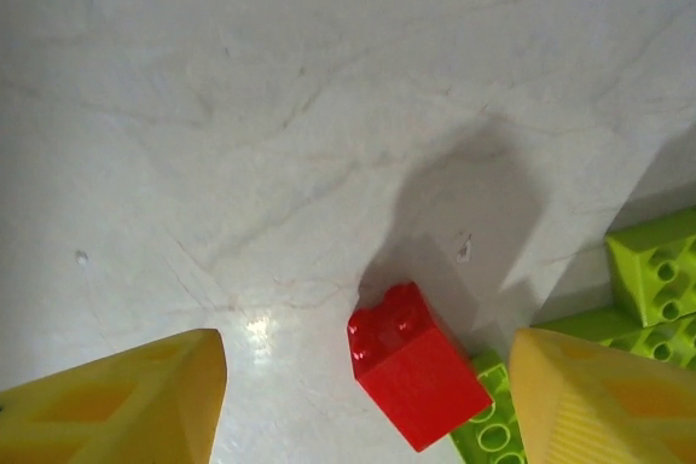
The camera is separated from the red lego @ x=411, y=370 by 0.152 metres.
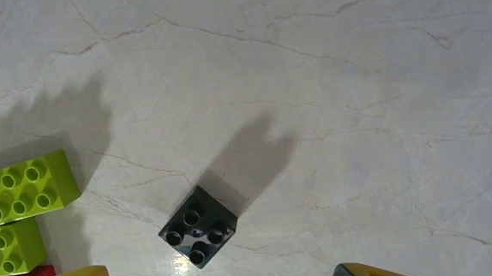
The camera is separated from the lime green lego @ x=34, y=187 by 0.190 metres.
